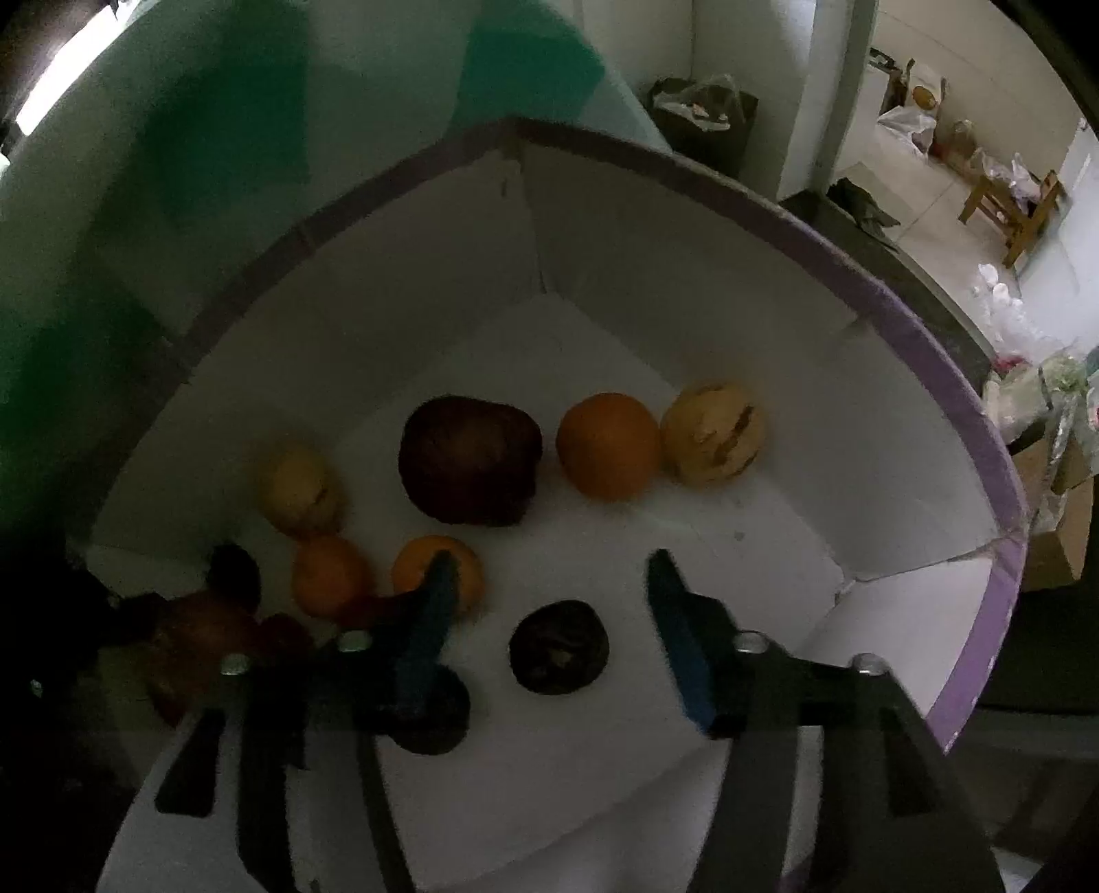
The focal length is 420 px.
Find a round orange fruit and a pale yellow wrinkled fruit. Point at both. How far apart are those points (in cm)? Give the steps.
Round orange fruit: at (606, 445), depth ~ 15.1 cm
Pale yellow wrinkled fruit: at (714, 432), depth ~ 15.3 cm
Offset in the image plane ~ 4.3 cm
Depth offset = 15.3 - 15.1 = 0.2 cm
Total distance = sqrt(offset in the image plane**2 + depth offset**2) = sqrt(4.3**2 + 0.2**2) = 4.3 cm
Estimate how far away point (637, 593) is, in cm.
16.8
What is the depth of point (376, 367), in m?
0.187
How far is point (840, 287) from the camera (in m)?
0.099
